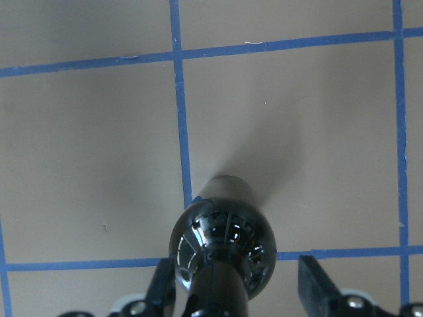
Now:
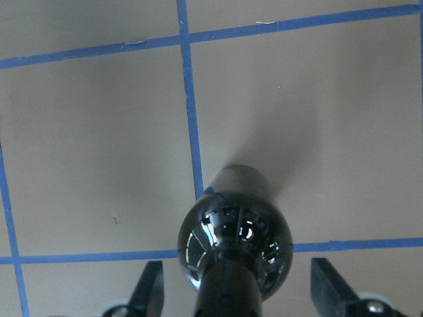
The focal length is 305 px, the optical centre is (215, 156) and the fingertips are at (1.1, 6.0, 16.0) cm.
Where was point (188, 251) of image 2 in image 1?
[179, 254]
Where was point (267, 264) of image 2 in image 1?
[253, 264]
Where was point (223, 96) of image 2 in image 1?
[212, 109]
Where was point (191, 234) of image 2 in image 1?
[182, 237]
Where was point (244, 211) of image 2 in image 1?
[232, 216]
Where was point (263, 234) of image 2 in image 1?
[249, 237]
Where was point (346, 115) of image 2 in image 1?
[328, 131]
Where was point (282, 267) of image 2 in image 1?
[266, 270]
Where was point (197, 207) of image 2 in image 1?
[188, 212]
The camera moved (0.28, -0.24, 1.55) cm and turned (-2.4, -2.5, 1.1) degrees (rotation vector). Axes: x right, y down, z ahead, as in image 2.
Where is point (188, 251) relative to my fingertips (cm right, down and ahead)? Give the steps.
In image 1: (179, 254)
Lens distortion: small
With the camera's turn undone = (179, 254) rotated by (2.4, 2.5, -1.1) degrees = (195, 240)
Disparity in y = 240 - 251 = -11 px
Pixels from centre = 240 - 156 = 84 px
Depth = (focal length * move down - pixels from centre * move ahead) / disparity = (305 * (-0.24) - 84 * 1.55) / (-11) = (-73.2 - 130.2) / (-11) = -203.4 / (-11) = 18.5 cm
Right of the camera = (x - centre x) * depth / focal length = (188 - 215) * 18.5 / 305 = -1.6 cm
Down from the camera = (y - centre y) * depth / focal length = (251 - 156) * 18.5 / 305 = 5.8 cm
From the fingertips = (right, down, depth) - fingertips = (-1.6, 5.8, 18.5) - (1.1, 6.0, 16.0) = (-2.7, -0.2, 2.5) cm
Between the fingers? no
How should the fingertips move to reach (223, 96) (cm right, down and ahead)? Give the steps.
In image 1: (212, 109)
Lens distortion: small
With the camera's turn undone = (212, 109) rotated by (2.4, 2.5, -1.1) degrees = (224, 96)
Disparity in x = 224 - 223 = 1 px, too small to triangulate
Depth ≈ 32.9 cm
Right of the camera = (x - centre x) * depth / focal length = (223 - 215) * 32.9 / 305 = 0.9 cm
Down from the camera = (y - centre y) * depth / focal length = (96 - 156) * 32.9 / 305 = -6.5 cm
From the fingertips = (right, down, depth) - fingertips = (0.9, -6.5, 32.9) - (1.1, 6.0, 16.0) = (-0.2, -12.5, 16.9) cm
Between the fingers? no
